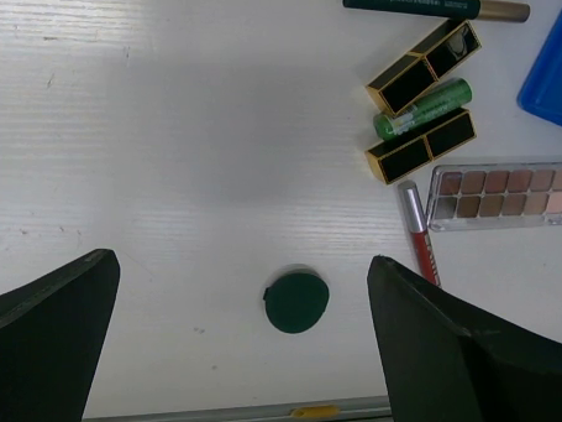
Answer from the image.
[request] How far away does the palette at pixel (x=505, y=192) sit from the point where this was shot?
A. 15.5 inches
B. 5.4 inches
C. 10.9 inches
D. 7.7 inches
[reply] A
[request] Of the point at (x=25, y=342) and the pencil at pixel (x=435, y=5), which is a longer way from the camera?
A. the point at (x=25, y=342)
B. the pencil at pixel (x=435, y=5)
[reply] B
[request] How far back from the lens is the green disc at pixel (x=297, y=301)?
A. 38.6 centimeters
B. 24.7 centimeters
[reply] A
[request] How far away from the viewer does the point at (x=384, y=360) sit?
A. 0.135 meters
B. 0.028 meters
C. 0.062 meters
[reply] A
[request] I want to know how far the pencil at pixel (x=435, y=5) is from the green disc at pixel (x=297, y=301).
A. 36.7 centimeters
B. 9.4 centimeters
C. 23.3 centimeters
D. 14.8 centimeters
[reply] C
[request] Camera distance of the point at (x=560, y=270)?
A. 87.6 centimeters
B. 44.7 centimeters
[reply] B
